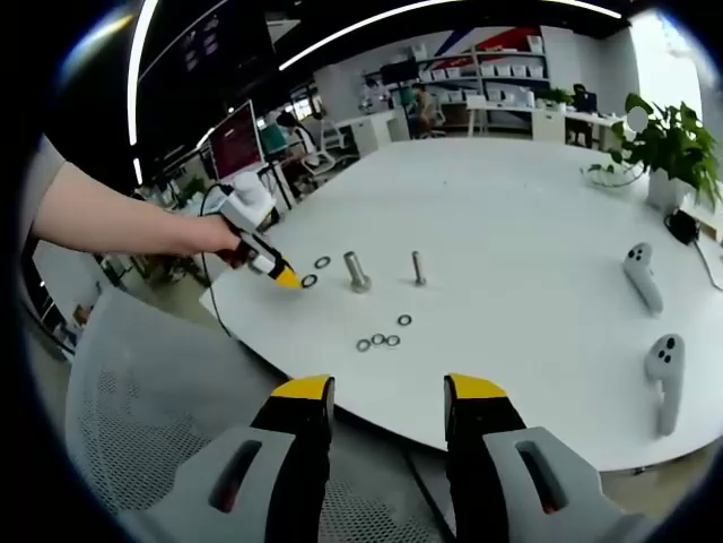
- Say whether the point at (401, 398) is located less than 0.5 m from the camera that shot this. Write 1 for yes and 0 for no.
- 1
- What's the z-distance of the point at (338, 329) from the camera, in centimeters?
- About 33.7 cm from the camera.
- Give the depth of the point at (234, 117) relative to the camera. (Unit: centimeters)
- The camera is 59.6 cm from the point at (234, 117).
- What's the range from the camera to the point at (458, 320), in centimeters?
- 29.5 cm or so.
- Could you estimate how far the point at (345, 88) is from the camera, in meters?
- About 4.271 m.
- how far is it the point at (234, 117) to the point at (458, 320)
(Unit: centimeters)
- Looks like 91.4 cm.
